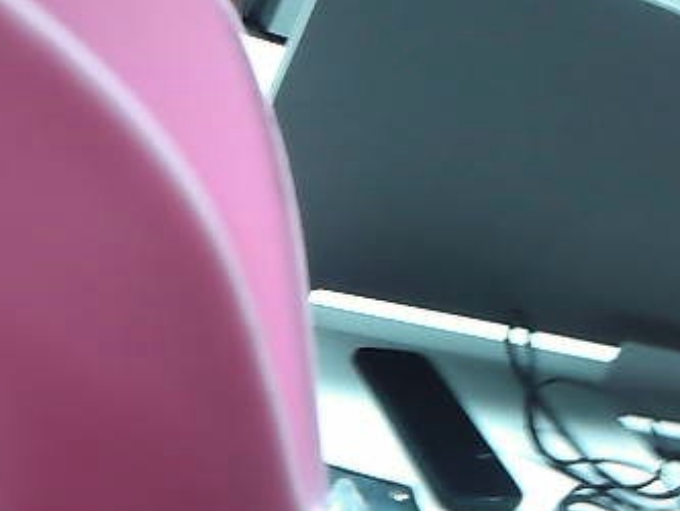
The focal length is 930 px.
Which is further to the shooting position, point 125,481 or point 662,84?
point 662,84

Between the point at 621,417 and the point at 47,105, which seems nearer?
the point at 47,105

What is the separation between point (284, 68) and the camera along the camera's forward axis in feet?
2.210

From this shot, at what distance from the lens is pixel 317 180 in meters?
0.734

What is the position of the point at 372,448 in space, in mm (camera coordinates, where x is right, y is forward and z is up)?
(23, 692, -139)

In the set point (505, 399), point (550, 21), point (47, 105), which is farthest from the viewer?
point (505, 399)

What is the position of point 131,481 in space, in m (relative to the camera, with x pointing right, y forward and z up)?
(-0.017, 0.076, -0.018)

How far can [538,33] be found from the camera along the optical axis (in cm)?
72.0

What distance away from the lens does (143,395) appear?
7.5 centimetres

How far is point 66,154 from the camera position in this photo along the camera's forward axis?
7.1 cm

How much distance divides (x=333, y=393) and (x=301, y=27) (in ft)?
0.916

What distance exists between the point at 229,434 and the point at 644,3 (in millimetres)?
736

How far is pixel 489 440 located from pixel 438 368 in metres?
0.082

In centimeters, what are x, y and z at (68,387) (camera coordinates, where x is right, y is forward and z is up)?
(-2.2, 7.4, -1.1)

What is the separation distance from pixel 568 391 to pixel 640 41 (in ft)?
1.094

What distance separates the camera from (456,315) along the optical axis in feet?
2.832

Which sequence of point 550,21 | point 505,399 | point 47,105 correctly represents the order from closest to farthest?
point 47,105, point 550,21, point 505,399

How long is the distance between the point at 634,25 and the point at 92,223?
74.1 centimetres

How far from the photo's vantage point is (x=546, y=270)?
2.839ft

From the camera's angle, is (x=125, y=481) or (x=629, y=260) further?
(x=629, y=260)

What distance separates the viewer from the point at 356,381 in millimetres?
756

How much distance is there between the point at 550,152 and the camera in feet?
2.586
